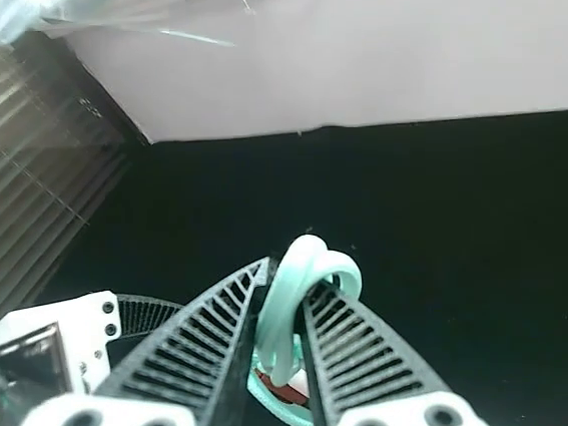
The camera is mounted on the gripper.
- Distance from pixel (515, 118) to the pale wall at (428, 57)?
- Straight line: 14.3 centimeters.
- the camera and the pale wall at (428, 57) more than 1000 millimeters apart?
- no
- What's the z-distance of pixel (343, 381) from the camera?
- Looks like 9.1 centimeters.
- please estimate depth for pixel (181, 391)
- I'd estimate 8.9 centimeters.
